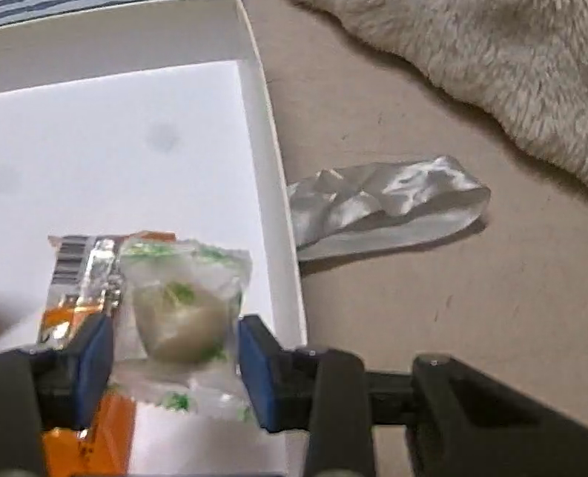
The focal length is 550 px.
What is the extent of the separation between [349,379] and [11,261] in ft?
0.766

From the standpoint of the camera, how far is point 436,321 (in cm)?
27.8

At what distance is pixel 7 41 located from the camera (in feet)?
0.978

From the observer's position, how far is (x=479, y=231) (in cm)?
30.9

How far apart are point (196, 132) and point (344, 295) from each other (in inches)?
4.97

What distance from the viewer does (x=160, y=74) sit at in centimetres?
33.6

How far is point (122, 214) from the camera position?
0.282 m

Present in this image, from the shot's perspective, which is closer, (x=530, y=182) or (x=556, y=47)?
(x=556, y=47)

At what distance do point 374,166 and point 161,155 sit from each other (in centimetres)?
12.3

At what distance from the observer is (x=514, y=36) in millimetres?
291

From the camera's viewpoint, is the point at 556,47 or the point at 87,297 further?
the point at 556,47

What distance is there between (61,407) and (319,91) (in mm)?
308

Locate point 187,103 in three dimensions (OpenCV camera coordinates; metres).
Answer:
(-0.064, -0.083, 0.325)

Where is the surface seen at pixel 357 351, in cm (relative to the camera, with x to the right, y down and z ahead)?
(3.2, 5.5, 26.6)

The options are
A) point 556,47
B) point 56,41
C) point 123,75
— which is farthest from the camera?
point 123,75

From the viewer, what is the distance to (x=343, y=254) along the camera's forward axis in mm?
291

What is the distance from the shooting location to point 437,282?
0.290 m

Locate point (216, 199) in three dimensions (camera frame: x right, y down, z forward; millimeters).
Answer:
(-41, -21, 290)

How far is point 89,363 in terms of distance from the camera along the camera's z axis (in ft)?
0.327

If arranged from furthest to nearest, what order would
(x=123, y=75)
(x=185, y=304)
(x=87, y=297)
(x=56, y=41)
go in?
(x=123, y=75)
(x=56, y=41)
(x=87, y=297)
(x=185, y=304)

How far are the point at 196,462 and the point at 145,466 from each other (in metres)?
0.022

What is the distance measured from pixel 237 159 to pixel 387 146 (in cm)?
9.7

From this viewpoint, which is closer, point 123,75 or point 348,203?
point 348,203
